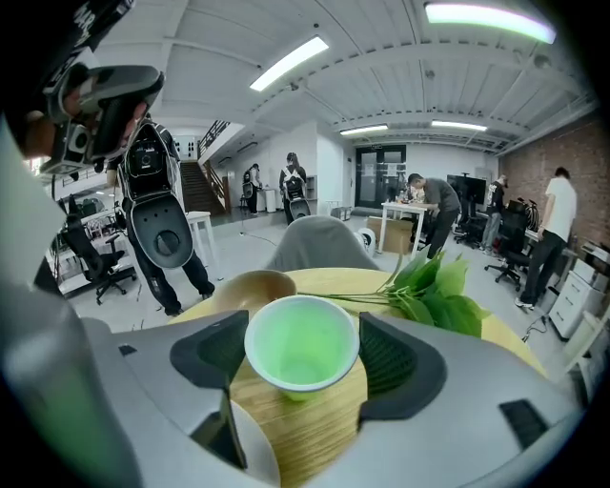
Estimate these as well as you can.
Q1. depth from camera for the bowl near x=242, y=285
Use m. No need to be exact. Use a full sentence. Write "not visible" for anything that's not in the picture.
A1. The camera sees the bowl near x=242, y=285 at a depth of 0.2 meters.

